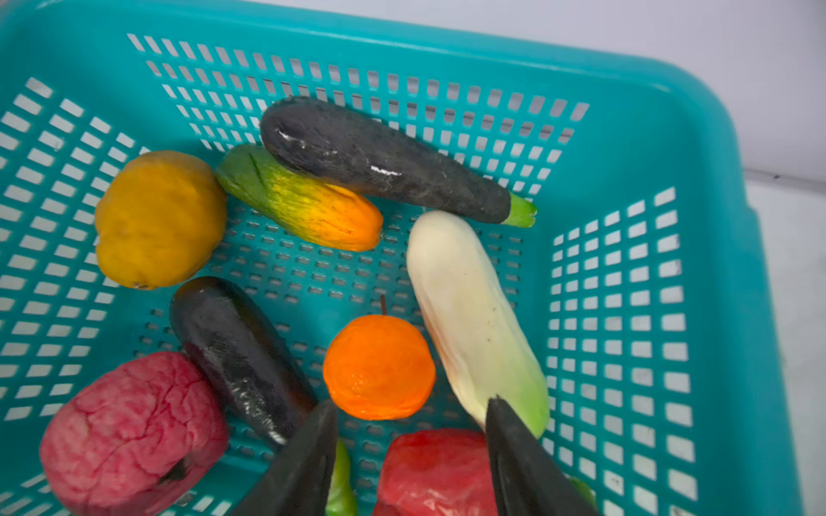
Given the rounded yellow-orange mango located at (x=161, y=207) and the small orange located at (x=380, y=370), the object that is smaller in reality is the small orange.
In the frame, the small orange located at (x=380, y=370) relative to the teal perforated plastic basket located at (x=632, y=276) is on the left.
compared to the rounded yellow-orange mango, the small orange located at (x=380, y=370) is more to the right in this shot.
Sliding the small orange located at (x=380, y=370) over to the teal perforated plastic basket located at (x=632, y=276) would move it in the image in this vertical direction: up.
Considering only the image's vertical axis, the way the rounded yellow-orange mango lies from the small orange located at (x=380, y=370) is up.
